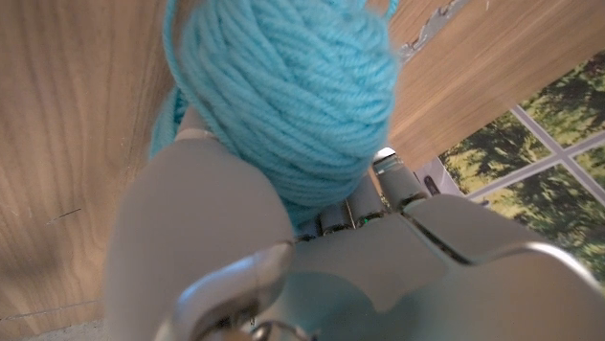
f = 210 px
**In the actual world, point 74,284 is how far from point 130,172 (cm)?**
27.9 cm

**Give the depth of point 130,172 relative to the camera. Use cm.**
17.1 cm

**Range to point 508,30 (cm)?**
19.1 cm

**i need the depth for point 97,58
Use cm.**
10.7 cm

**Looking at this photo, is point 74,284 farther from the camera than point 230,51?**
yep

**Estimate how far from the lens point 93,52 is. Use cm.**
10.4 cm

